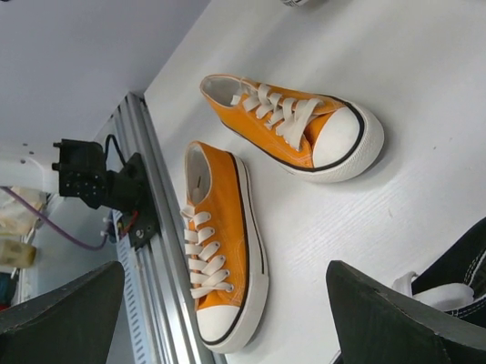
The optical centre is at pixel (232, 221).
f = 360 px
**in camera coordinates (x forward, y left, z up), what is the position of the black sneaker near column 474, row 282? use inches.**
(8.6, -5.9, -1.5)

